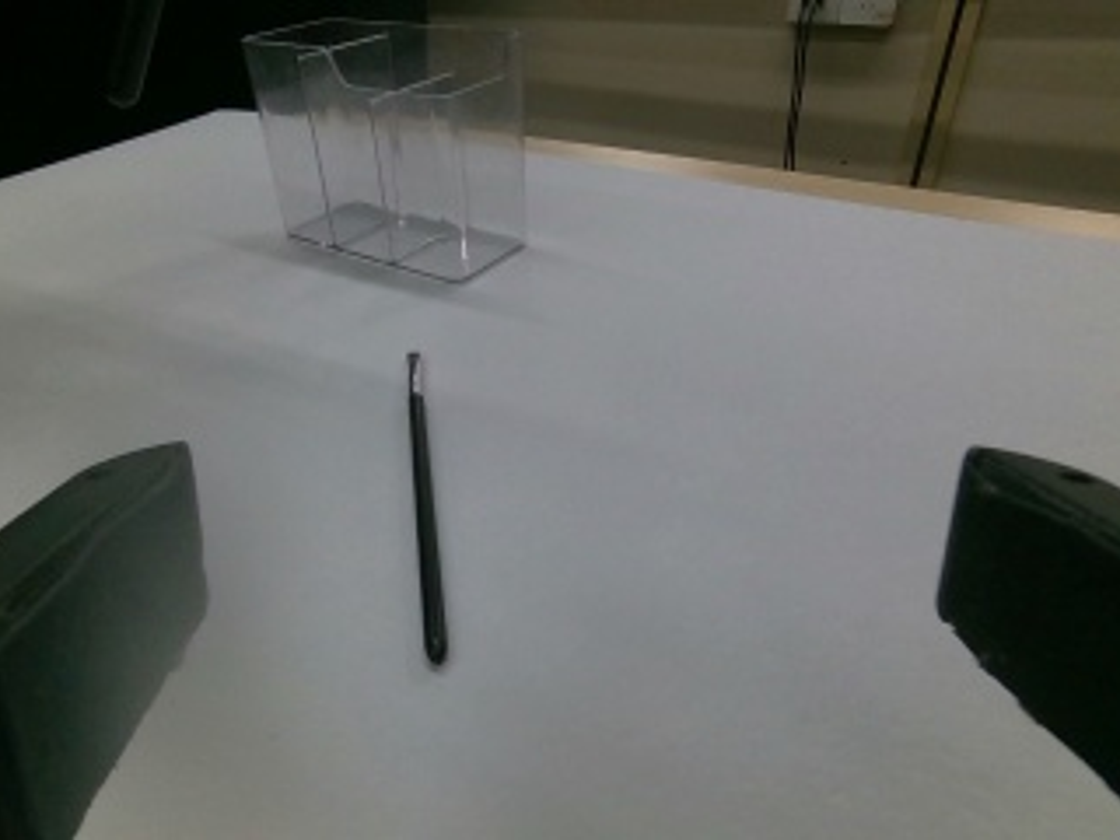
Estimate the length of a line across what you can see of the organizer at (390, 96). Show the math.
Real size ≈ 13.1 cm
Opposite edges: (267, 150), (523, 150)
Size in the image = 523 - 267 = 256 px
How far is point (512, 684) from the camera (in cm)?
18.0
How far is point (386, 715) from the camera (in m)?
0.176
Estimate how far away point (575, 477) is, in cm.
23.9
